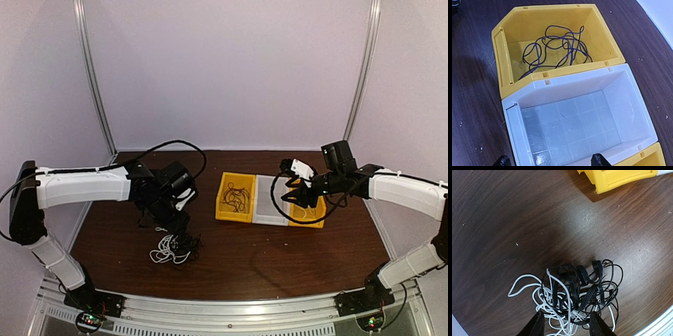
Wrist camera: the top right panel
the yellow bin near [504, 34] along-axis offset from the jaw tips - 203 mm.
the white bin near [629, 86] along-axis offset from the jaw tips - 137 mm.
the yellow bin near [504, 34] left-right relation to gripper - Left.
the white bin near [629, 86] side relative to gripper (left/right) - Right.
